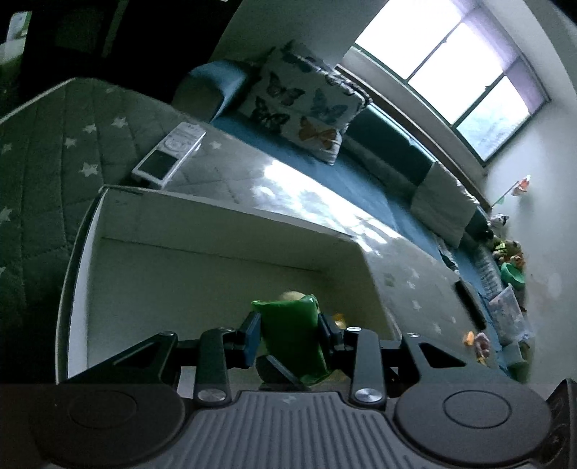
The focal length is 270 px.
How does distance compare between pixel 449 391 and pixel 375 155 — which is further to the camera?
pixel 375 155

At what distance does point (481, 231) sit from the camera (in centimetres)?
192.1

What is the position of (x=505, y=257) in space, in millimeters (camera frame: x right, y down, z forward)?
(1818, 10, 1759)

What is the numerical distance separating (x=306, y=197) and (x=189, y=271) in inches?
10.46

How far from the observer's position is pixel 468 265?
1.82 metres

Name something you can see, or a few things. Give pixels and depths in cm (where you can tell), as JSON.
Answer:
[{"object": "open white box", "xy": [216, 230], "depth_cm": 24.3}, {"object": "green packet", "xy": [292, 336], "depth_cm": 13.5}, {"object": "butterfly cushion", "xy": [303, 108], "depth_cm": 128.7}, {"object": "white remote", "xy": [170, 153], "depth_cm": 31.4}, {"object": "grey star-patterned quilt", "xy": [54, 151]}, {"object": "dark remote", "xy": [469, 303], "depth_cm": 60.3}]

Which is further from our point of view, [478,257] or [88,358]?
[478,257]

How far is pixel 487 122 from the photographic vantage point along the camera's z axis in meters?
1.99

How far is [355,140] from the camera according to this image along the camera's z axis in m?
1.65

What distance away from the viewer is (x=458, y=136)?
2.15 m

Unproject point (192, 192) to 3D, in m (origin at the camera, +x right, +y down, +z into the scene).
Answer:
(-0.122, -0.079, 0.320)

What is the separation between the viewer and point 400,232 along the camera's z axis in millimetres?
1414

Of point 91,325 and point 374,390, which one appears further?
point 91,325

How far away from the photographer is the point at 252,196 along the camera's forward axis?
0.38 meters

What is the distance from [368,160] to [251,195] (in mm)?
1557

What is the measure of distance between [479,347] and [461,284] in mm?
187

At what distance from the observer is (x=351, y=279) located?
316 mm

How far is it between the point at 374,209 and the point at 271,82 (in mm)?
884
